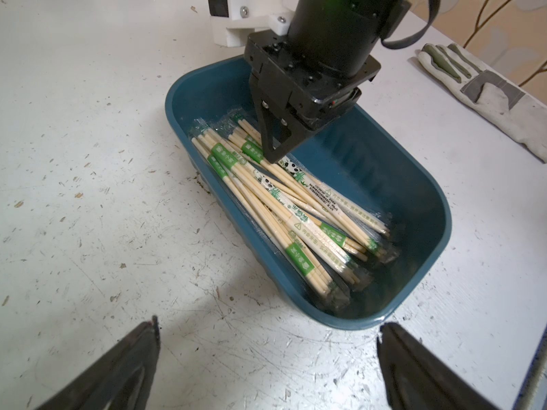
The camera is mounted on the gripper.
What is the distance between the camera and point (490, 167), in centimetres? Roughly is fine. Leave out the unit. 33
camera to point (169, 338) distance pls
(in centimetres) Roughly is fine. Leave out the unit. 17
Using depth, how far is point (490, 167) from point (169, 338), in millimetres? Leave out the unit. 436
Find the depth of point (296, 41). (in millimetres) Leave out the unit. 153
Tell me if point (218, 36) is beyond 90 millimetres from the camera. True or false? true
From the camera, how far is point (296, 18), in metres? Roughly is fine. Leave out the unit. 0.15
